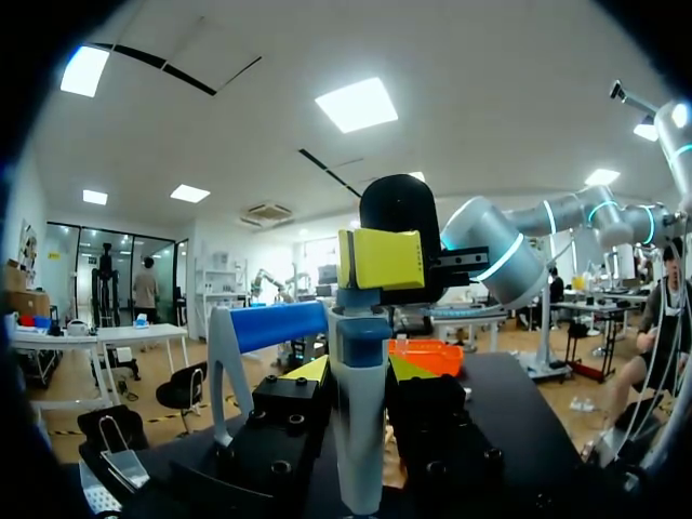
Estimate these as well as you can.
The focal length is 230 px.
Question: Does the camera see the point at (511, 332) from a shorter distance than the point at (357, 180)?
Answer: No.

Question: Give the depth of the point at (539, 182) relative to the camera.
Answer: About 2.83 m.

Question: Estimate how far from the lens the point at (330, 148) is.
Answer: It's 2.41 m away.

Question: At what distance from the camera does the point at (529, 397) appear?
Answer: The camera is 0.39 m from the point at (529, 397).

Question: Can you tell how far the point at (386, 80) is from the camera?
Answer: The camera is 1.40 m from the point at (386, 80).

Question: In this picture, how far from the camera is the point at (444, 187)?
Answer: It's roughly 3.53 m from the lens.

